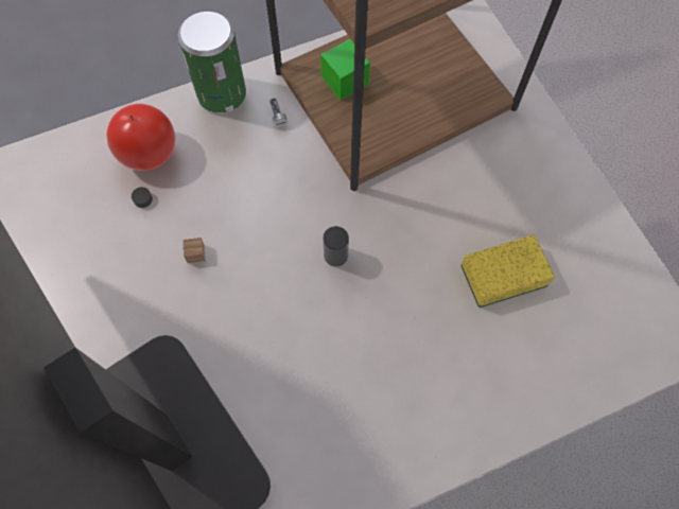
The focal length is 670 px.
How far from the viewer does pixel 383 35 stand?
607mm

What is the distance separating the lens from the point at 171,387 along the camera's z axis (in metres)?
0.73

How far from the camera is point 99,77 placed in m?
1.32

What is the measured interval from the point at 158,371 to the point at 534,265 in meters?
0.44

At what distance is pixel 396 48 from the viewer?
909mm

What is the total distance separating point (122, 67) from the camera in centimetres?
132.0

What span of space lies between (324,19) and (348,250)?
82.3cm

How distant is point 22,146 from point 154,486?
51.0cm

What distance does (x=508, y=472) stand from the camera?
1.36 metres

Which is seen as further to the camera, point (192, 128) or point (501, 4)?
point (501, 4)

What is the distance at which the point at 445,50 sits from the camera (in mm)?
907

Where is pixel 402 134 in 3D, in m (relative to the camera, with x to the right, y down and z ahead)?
(0.080, -0.153, 0.854)

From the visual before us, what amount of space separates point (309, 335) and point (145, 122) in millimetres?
317

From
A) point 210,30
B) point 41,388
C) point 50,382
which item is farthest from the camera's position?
point 210,30

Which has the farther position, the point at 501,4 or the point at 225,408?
the point at 501,4

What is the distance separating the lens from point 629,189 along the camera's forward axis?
5.319 ft

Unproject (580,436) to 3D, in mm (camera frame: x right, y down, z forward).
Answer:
(501, 377, 1392)
